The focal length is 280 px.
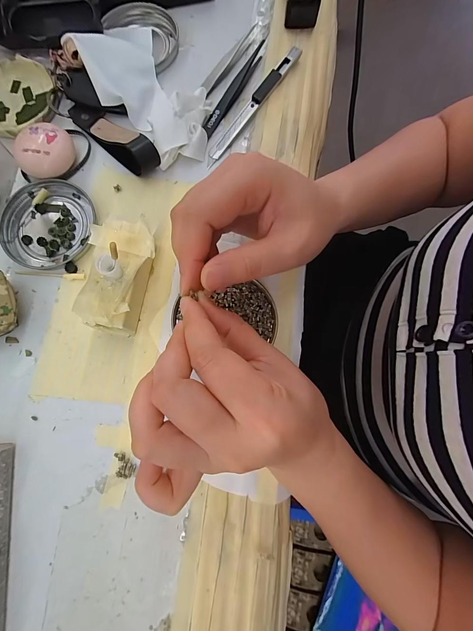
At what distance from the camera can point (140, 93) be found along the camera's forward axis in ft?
0.789

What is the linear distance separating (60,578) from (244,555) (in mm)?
128

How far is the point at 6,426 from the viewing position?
0.191 m

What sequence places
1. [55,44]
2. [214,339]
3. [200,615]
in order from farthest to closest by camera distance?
1. [55,44]
2. [200,615]
3. [214,339]

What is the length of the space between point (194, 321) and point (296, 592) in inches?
20.42

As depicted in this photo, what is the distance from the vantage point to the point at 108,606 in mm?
181

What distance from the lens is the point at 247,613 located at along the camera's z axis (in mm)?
181

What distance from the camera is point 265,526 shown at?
0.199m

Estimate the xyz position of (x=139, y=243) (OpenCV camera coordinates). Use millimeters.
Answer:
(-72, -53, 192)

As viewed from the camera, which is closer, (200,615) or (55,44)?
(200,615)

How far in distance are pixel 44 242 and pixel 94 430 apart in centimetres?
16.0

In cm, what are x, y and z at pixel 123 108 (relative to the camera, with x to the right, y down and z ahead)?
(-10.4, -18.7, 23.7)

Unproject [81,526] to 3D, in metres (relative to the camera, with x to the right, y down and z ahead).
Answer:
(-0.113, 0.149, 0.188)

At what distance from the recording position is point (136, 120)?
0.240 m

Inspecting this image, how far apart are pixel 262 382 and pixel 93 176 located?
0.235 metres

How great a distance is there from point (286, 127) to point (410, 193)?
5.04 inches

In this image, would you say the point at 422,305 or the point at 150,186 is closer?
the point at 422,305

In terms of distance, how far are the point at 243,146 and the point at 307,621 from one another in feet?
2.093

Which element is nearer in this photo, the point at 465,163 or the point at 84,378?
the point at 84,378

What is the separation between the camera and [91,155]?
0.237 meters

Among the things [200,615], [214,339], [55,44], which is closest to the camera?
[214,339]

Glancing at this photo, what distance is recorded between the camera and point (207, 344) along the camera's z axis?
130mm

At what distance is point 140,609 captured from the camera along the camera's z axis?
0.603 feet
